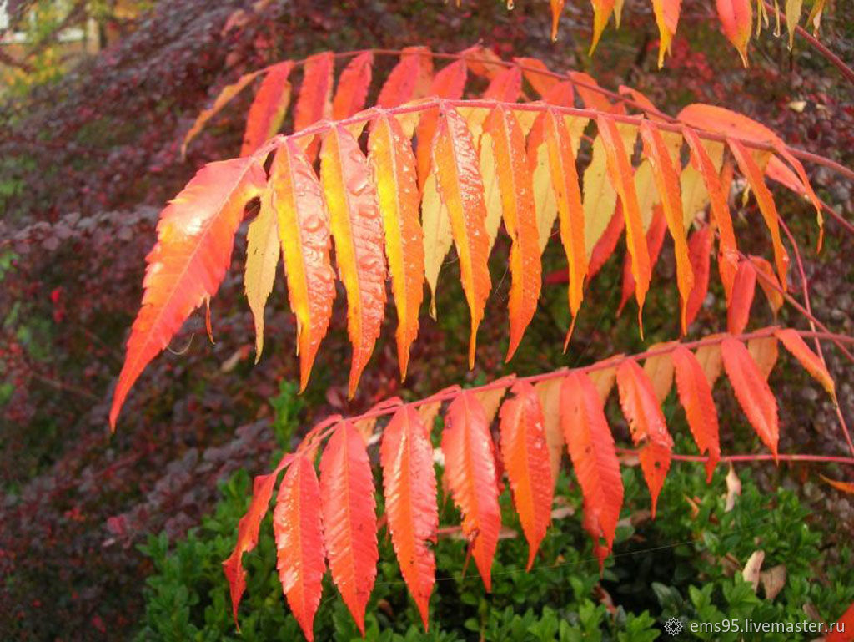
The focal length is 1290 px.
please estimate depth for the orange leaflet at (186, 260)
(in m)
Answer:
0.438 meters.
How long is the orange leaflet at (186, 260) in actual size, in m?
Answer:
0.099 meters.
Tell me how far into the scene the yellow leaflet at (260, 264) sits, measured from the camera. (in m)
Answer:
0.472 meters.
